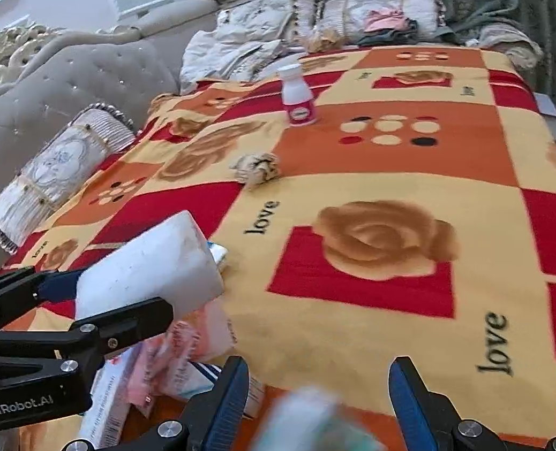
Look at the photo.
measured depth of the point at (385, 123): 45.8 centimeters.
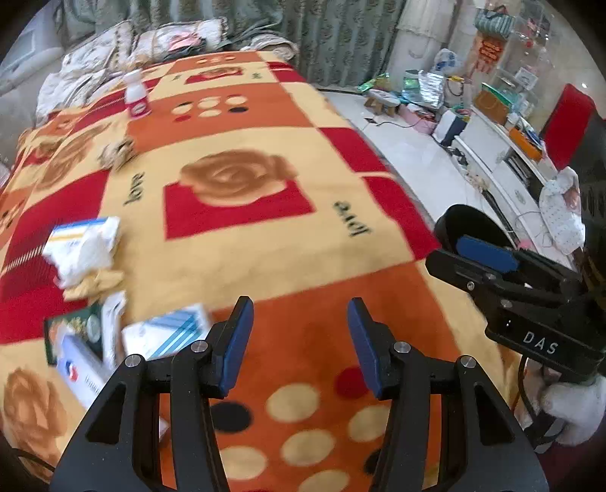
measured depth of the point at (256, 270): 19.9 centimeters.
